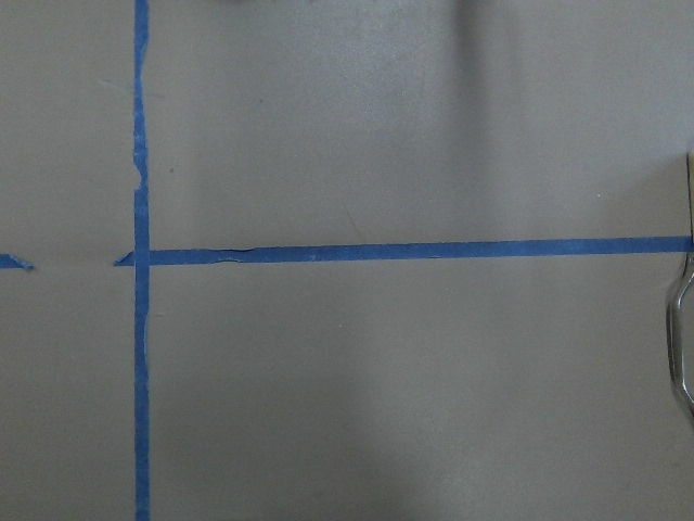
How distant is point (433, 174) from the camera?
32.5cm

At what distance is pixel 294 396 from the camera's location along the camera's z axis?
1.067ft

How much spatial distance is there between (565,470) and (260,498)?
0.20 metres

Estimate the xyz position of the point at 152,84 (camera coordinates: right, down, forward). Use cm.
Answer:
(-13.1, -11.7, 33.5)

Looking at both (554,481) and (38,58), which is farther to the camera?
(38,58)

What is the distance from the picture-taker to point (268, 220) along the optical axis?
0.33 m

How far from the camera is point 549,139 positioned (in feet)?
1.06

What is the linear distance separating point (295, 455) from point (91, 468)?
5.32 inches

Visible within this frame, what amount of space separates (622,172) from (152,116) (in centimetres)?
30.9

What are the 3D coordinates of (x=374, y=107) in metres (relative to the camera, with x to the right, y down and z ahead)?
(0.017, -0.099, 0.328)

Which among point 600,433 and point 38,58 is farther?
point 38,58

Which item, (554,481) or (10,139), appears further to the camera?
(10,139)

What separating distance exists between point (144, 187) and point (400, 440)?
9.26 inches

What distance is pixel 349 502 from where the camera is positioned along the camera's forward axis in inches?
12.67

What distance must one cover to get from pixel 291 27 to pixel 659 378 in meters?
0.33

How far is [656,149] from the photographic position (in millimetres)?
320

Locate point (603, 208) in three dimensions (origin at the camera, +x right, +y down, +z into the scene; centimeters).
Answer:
(16.3, -3.2, 32.0)

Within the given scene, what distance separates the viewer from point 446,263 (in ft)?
1.06

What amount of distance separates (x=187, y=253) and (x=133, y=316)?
0.178ft

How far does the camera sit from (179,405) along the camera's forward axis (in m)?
0.33

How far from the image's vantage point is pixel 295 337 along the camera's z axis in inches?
12.84
